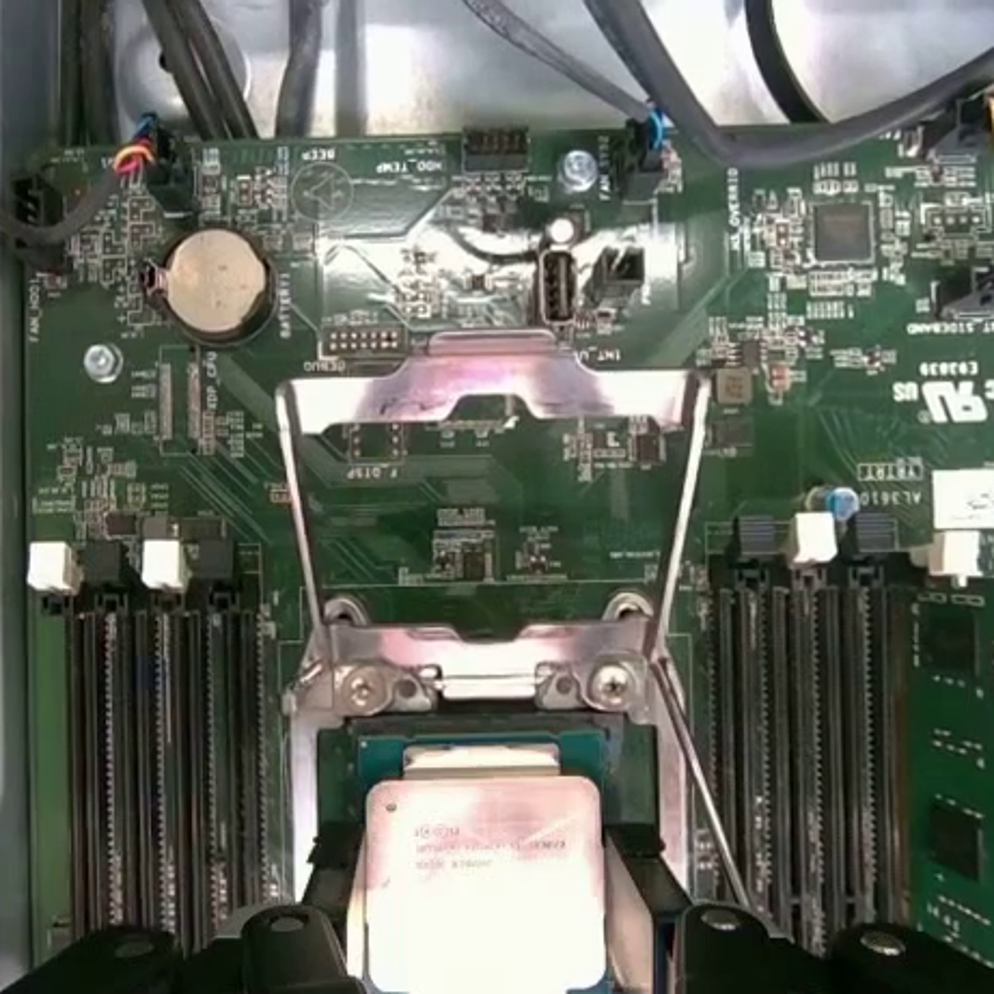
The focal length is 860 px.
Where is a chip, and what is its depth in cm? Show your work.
Pixel: (841, 225)
Endpoints: (813, 232), (872, 232)
Size in the image = 872 - 813 = 59 px
Actual size ~ 1.1 cm
Distance = focal length * actual size / size in the image = 860 * 1.1 / 59 = 16.0 cm
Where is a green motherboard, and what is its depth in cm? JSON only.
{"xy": [904, 324], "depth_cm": 16.6}
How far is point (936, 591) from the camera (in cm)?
14.9
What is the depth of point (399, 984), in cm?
15.3
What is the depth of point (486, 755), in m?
0.16
